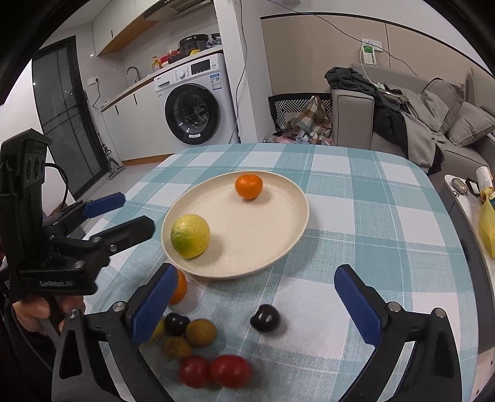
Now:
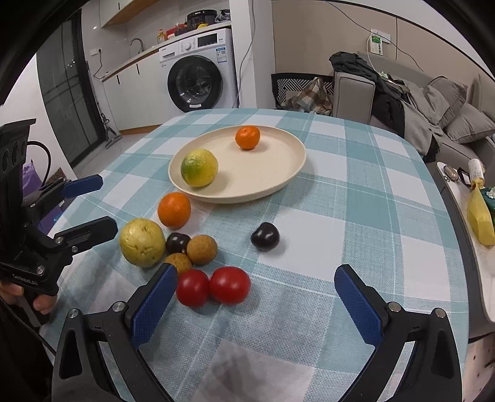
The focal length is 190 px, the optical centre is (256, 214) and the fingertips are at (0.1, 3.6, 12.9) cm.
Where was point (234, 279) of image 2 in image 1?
[233, 366]
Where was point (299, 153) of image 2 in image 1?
[301, 207]
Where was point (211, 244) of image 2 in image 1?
[209, 330]
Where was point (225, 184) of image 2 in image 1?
[221, 251]
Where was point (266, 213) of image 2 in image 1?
[267, 286]
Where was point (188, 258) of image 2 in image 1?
[188, 343]
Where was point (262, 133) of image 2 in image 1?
[260, 180]
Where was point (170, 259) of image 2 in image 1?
[170, 344]
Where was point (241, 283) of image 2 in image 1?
[240, 370]
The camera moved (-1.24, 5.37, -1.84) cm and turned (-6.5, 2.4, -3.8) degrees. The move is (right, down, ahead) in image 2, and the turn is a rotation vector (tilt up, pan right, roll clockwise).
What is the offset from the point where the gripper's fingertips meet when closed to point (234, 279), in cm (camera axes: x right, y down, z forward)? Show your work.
Same point in image 1: (233, 366)
Lens distortion: too large to triangulate
Depth: about 13.3 cm
Right of the camera: about -1.6 cm
Down from the camera: about 4.8 cm
Offset = (right, down, depth) - fingertips = (-1.6, 4.8, 13.3) - (0.1, 3.6, 12.9) = (-1.7, 1.2, 0.4) cm
Between the fingers? maybe
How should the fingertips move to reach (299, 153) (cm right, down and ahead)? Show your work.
Same point in image 1: (301, 207)
Lens distortion: too large to triangulate
Depth: about 25.7 cm
Right of the camera: about 6.1 cm
Down from the camera: about -8.6 cm
Offset = (right, down, depth) - fingertips = (6.1, -8.6, 25.7) - (0.1, 3.6, 12.9) = (6.0, -12.2, 12.8) cm
Between the fingers? no
